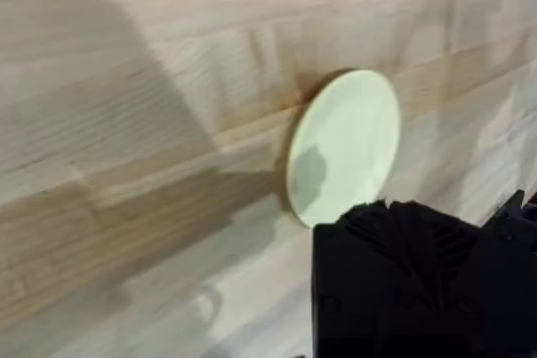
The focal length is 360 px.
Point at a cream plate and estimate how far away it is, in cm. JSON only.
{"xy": [344, 144], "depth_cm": 25.2}
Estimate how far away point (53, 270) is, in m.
0.15
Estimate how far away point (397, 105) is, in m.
0.28
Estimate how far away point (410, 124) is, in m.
0.32
